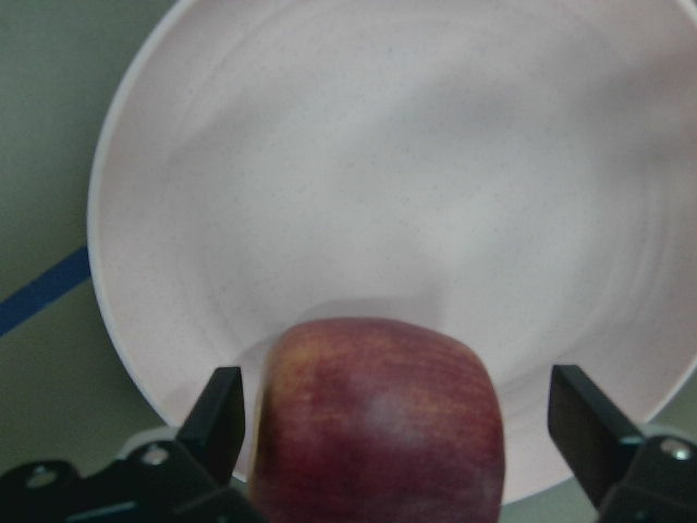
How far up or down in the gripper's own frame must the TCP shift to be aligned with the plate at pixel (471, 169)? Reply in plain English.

The gripper should go 0.065 metres up.

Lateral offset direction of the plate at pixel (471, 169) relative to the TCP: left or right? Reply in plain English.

My answer: right.

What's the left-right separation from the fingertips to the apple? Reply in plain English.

Maybe 0.005 metres to the left.

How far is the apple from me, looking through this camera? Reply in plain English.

The depth is 0.115 metres.

